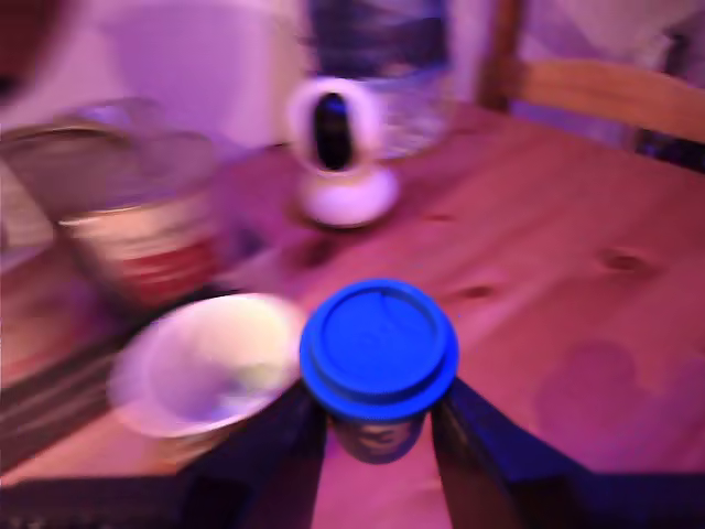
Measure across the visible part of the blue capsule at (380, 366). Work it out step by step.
True size ≈ 3.2 cm
Opposite edges: (321, 404), (450, 323)
Size in pixels = √((450 − 321)² + (404 − 323)²) = 152 px
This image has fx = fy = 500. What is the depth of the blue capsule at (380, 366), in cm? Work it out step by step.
Depth = focal length × true size ÷ size in pixels = 500 × 3.2 ÷ 152 = 10.5 cm
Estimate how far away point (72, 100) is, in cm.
44.1
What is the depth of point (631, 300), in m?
0.326
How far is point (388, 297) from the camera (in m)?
0.116
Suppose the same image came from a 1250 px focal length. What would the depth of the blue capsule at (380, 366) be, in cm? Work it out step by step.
Depth = focal length × true size ÷ size in pixels = 1250 × 3.2 ÷ 152 = 26.3 cm
